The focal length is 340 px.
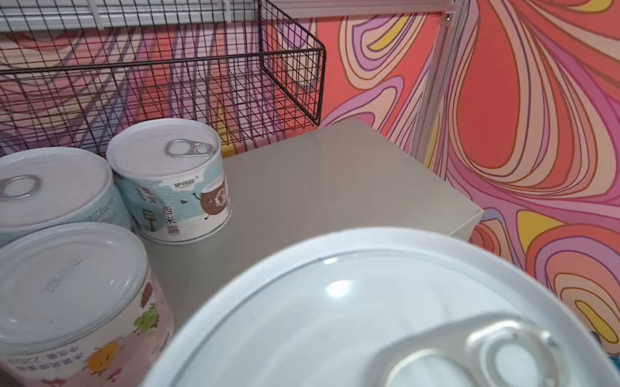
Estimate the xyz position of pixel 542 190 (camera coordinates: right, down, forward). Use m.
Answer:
(0.454, -0.008, 0.598)

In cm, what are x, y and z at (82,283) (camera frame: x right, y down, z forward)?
(-11.1, 4.4, 19.6)

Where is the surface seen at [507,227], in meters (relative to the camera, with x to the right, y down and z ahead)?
(0.441, 0.069, 0.692)

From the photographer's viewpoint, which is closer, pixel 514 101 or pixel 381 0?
pixel 381 0

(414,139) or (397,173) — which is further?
(414,139)

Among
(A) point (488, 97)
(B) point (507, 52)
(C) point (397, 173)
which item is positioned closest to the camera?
(C) point (397, 173)

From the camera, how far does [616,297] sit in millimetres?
520

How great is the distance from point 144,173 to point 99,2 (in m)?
0.23

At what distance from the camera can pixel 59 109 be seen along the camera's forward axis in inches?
18.79

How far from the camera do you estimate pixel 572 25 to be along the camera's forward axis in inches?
19.41

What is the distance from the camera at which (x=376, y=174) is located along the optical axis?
1.224 ft

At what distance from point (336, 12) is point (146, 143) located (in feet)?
1.20

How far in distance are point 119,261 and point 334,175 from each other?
0.22 meters

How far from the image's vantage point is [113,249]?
21.3 centimetres

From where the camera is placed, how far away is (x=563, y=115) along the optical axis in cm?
53.4

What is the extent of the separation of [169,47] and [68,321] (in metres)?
0.40

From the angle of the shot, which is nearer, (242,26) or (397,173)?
(397,173)

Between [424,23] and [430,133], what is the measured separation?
240 mm

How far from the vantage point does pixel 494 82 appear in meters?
0.64

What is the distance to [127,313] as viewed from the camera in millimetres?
191

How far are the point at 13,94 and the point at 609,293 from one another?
91.0 centimetres

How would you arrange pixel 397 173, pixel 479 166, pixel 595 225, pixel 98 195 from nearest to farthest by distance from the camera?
pixel 98 195, pixel 397 173, pixel 595 225, pixel 479 166

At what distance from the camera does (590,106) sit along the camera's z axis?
49.3cm
